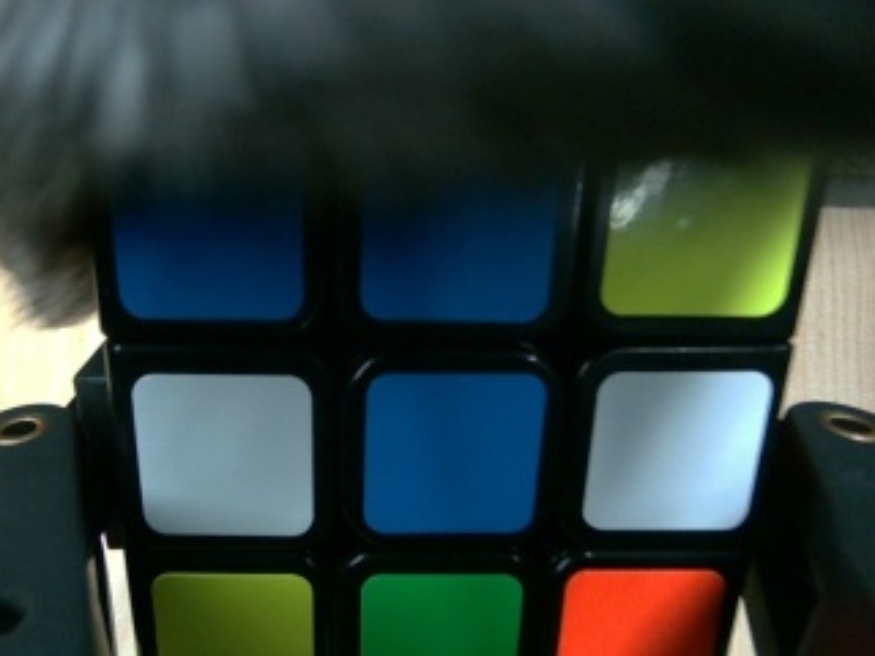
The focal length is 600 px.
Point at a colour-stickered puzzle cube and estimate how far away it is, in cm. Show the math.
Position in the image: (447, 386)
Edge pixels: (116, 422), (778, 406)
Size in pixels = √((778 − 116)² + (422 − 406)²) = 662 px
Physical size ≈ 7.3 cm
Depth = focal length × physical size / size in pixels = 600 × 7.3 / 662 = 6.6 cm
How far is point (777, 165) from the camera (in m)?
0.060
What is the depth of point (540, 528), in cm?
6.7
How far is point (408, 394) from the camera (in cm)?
6.5
